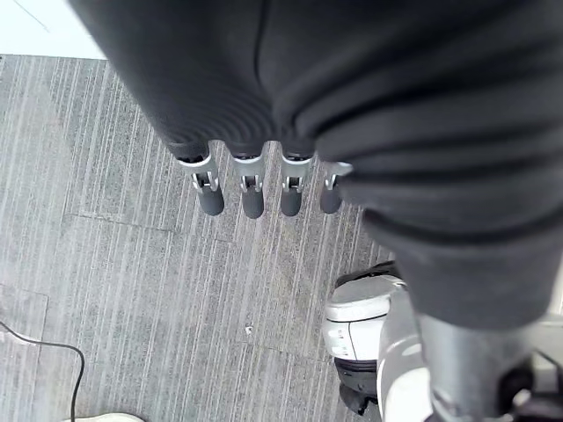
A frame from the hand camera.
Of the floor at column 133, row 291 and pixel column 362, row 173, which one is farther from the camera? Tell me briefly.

The floor at column 133, row 291 is farther.

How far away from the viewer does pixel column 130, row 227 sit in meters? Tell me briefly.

The camera is 0.60 m from pixel column 130, row 227.

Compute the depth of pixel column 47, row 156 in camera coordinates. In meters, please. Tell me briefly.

Estimated at 0.61 m.

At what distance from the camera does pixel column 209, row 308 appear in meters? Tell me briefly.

Pixel column 209, row 308 sits about 0.59 m away.

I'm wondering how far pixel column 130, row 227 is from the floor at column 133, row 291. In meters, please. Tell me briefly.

~0.14 m

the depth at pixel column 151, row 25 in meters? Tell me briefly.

Close to 0.05 m.

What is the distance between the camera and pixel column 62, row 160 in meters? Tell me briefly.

The depth is 0.61 m.

